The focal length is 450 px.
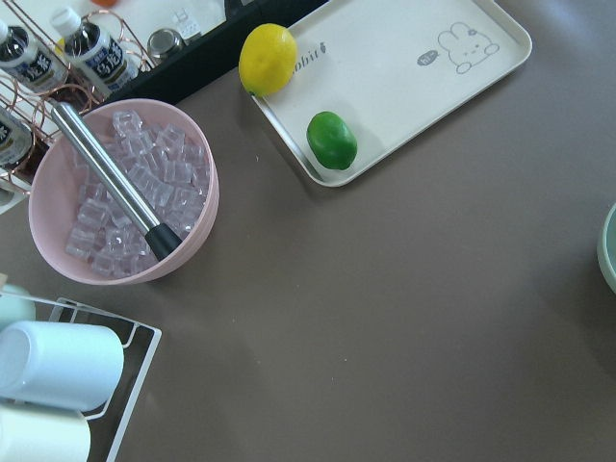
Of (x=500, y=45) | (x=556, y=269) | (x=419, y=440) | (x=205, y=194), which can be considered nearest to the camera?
(x=419, y=440)

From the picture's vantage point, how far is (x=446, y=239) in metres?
0.475

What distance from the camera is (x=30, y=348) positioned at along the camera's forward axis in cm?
35.6

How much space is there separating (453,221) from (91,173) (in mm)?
409

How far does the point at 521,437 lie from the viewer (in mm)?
405

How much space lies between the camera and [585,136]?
484mm

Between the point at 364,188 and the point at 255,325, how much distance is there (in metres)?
0.195

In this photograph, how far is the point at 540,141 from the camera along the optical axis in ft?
1.609

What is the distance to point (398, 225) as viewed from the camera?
0.488 m

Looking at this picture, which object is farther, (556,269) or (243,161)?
(243,161)

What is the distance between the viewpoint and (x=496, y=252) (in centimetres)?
46.1

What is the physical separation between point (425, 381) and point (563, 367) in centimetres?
12.7

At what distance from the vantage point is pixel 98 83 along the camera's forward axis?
0.562m

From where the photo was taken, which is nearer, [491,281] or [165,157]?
[491,281]

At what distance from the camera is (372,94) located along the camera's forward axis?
21.32 inches

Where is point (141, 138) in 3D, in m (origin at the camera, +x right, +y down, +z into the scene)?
(-0.190, -0.109, 0.508)

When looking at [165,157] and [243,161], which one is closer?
[165,157]

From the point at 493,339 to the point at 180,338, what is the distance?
324 millimetres

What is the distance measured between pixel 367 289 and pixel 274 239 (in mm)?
118

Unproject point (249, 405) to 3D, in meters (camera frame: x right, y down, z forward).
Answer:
(-0.060, 0.175, 0.455)

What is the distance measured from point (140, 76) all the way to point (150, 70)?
1.5cm

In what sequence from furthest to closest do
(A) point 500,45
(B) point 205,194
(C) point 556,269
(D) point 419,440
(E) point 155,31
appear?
1. (E) point 155,31
2. (A) point 500,45
3. (B) point 205,194
4. (C) point 556,269
5. (D) point 419,440

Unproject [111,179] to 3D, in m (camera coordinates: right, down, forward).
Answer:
(-0.202, -0.055, 0.458)
